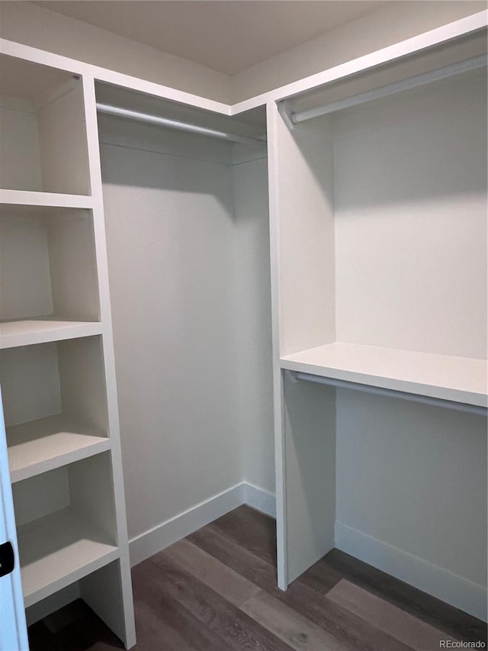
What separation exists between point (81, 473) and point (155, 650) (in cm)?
74

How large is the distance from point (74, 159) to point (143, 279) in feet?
2.32

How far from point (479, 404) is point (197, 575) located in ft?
5.13

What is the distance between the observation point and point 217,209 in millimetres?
2502

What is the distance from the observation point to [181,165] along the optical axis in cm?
231

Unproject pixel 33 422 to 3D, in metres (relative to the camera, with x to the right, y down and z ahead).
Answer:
(-0.84, 0.39, 1.86)

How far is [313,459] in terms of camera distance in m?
2.16

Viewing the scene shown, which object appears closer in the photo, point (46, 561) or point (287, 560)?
point (46, 561)

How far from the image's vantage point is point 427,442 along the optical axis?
6.47 feet

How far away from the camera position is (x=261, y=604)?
2018mm

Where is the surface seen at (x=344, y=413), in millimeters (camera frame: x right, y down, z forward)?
(485, 424, 2248)

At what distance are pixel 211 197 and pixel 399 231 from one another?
1015 millimetres

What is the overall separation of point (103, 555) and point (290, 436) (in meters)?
0.86

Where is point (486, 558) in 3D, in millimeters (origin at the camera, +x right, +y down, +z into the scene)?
(966, 928, 1854)

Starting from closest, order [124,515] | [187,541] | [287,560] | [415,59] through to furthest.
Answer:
[415,59]
[124,515]
[287,560]
[187,541]

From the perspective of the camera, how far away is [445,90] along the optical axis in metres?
1.73

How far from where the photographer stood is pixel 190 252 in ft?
7.85

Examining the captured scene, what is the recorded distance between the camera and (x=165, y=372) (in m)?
2.35

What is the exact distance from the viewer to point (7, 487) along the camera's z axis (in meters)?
0.93

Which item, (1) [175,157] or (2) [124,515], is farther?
(1) [175,157]

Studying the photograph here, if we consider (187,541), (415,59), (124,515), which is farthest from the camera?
(187,541)

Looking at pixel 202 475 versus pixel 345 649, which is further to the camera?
pixel 202 475

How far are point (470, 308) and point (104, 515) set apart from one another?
1614 millimetres
